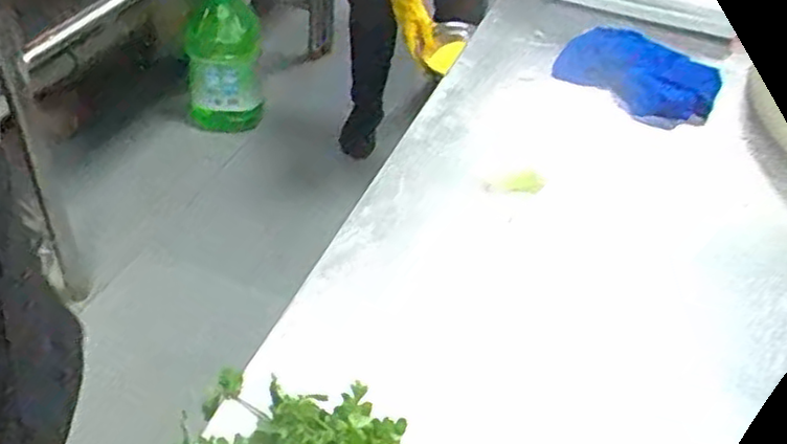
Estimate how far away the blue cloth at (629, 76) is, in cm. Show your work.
Edges: (566, 44), (711, 111)
True size ≈ 18.0 cm
Size in the image = sqrt((711 - 566)^2 + (111 - 44)^2) = 160 px
Focal length ≈ 740 px
Distance = focal length * true size / size in the image = 740 * 18.0 / 160 = 83.2 cm
